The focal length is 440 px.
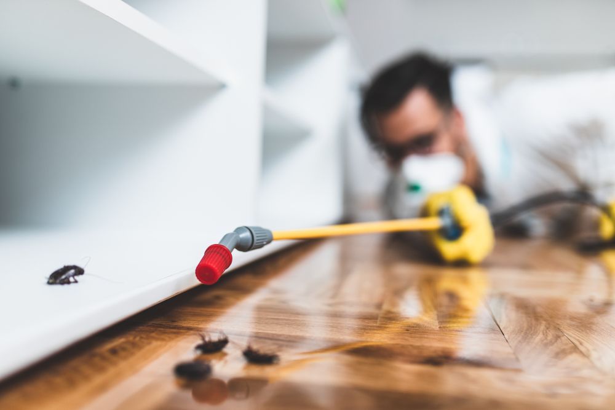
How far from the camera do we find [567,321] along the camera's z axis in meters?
0.52

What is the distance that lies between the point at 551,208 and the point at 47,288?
1.59m

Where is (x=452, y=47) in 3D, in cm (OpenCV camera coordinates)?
(102, -111, 312)

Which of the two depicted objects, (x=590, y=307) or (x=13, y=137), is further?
(x=13, y=137)

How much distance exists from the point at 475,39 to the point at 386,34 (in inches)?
27.5

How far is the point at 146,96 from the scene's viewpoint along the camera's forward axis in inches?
32.8

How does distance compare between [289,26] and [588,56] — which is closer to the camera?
[289,26]

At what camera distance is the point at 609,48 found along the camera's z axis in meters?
2.82

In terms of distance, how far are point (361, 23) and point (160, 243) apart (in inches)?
84.3

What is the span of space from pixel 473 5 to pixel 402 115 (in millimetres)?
1765

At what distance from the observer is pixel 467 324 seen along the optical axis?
50cm

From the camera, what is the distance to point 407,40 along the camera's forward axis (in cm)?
298

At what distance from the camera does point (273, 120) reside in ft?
4.09

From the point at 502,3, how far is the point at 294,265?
2654 millimetres

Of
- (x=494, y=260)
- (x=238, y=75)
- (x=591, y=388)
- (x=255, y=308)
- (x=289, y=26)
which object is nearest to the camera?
(x=591, y=388)

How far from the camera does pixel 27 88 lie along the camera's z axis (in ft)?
2.85

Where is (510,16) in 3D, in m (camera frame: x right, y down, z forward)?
(1.30, -1.21, 2.84)

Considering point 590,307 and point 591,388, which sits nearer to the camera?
point 591,388

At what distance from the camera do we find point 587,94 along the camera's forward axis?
1.40 m

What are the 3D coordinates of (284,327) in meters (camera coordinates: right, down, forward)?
(-0.02, 0.13, 0.48)

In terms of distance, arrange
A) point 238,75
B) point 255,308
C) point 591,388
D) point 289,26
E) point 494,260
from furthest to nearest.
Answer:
point 289,26, point 494,260, point 238,75, point 255,308, point 591,388

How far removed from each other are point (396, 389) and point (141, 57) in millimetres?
559

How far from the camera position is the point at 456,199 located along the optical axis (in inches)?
37.9
